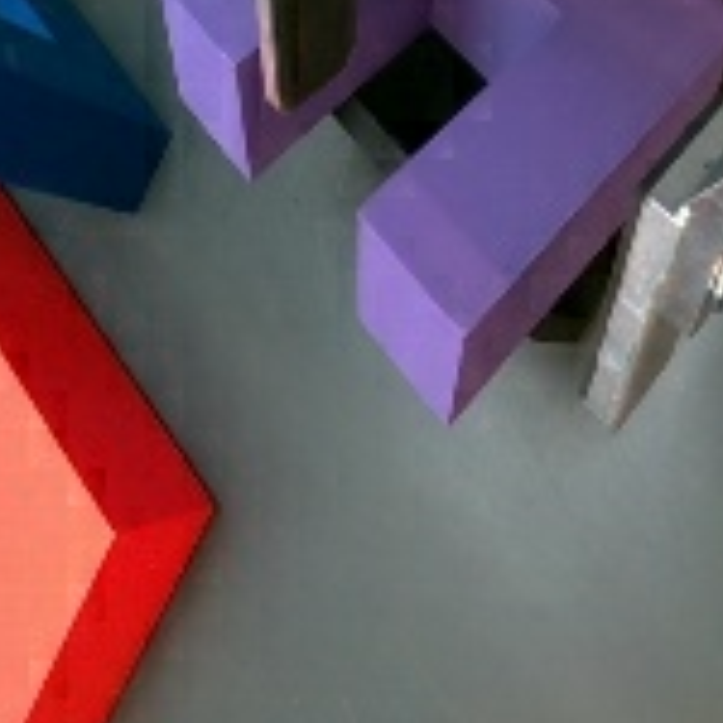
The camera is separated from point (267,354) by 27.6 cm.
For point (45,286) versus point (532,118), the deeper object is point (45,286).
The distance between the lens and point (161,349) is 29.9 cm.
Straight-line distance, point (296,604) to point (214,291): 9.2 cm.
The camera depth at point (296,604) is 27.0 cm.
Along the camera's viewing axis, point (175,204) is 29.5 cm out.
From the lens, point (214,291) is about 28.7 cm away.
